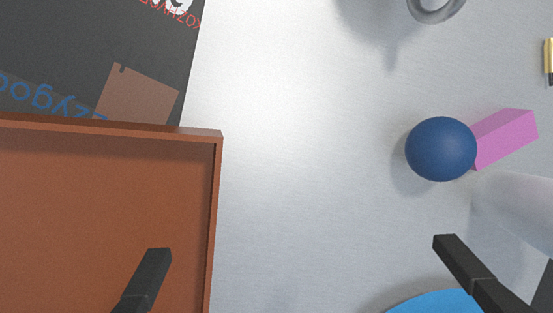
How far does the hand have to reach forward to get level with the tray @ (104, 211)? 4.8in
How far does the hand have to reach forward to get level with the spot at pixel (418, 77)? 7.5in
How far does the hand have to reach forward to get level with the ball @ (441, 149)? 5.2in
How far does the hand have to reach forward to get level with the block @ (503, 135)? 6.6in
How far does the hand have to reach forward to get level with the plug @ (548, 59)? 8.2in
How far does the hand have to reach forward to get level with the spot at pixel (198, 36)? 6.2in
